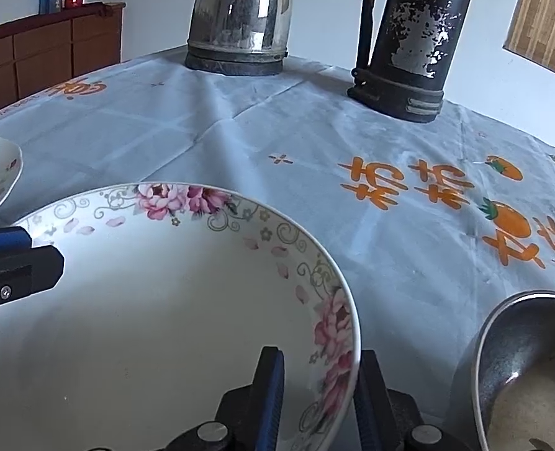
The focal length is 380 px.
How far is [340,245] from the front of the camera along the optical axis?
233 millimetres

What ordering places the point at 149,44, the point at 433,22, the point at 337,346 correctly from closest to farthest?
the point at 337,346, the point at 433,22, the point at 149,44

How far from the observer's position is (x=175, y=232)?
18.8 cm

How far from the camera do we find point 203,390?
14.0 cm

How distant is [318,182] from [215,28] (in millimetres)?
360

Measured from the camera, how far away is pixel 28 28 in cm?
146.6

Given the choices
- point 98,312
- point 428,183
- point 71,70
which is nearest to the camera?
point 98,312

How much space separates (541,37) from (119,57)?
238.4cm

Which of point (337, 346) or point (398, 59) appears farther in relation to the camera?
point (398, 59)

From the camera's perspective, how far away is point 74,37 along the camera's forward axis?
1774 millimetres

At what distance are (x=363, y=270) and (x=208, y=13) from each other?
18.65 inches

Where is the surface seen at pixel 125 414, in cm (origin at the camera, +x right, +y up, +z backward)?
(-6.1, -7.1, -12.7)

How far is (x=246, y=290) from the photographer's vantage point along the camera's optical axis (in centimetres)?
17.0

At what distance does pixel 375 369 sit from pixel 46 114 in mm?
422

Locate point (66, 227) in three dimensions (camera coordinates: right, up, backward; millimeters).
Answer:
(-108, 1, -173)

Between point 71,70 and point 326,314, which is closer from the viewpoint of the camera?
point 326,314

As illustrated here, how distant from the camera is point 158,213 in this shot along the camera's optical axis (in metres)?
0.190

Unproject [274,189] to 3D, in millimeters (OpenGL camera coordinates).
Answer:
(-3, 26, -275)

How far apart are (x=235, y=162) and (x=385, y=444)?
25.7 cm

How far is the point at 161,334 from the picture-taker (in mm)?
158

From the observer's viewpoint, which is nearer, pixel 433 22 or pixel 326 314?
pixel 326 314

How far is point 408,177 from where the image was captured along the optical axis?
0.328m

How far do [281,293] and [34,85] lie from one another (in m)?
2.168
